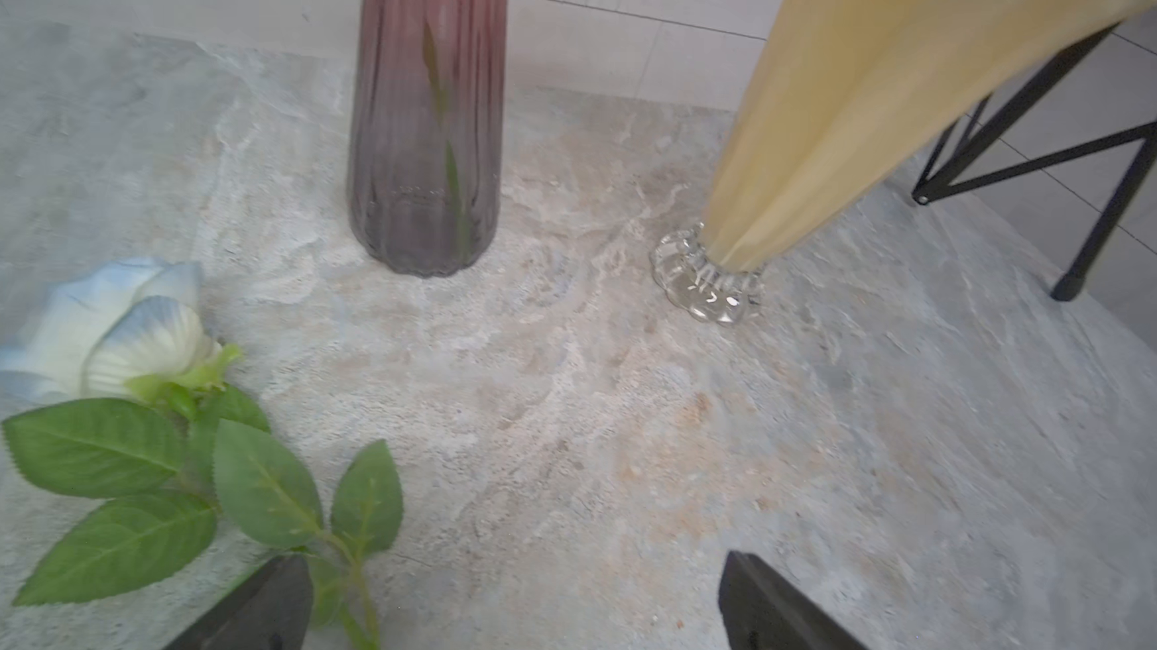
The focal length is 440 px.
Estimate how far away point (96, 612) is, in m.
0.168
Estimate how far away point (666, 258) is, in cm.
34.0
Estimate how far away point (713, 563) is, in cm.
22.2
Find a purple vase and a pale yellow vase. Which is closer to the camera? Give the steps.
Purple vase: pixel (426, 139), depth ≈ 24.0 cm
Pale yellow vase: pixel (864, 72), depth ≈ 19.5 cm
Comparison: 19.5 < 24.0
Answer: pale yellow vase
